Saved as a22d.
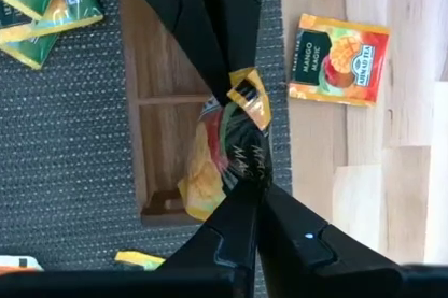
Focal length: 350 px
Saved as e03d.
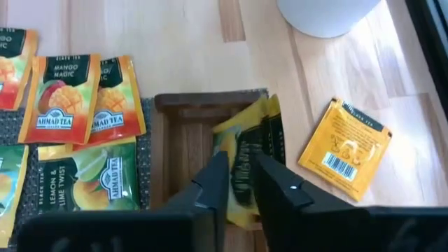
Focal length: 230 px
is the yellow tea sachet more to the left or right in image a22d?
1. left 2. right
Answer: 2
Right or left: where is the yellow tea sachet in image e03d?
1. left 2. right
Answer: 2
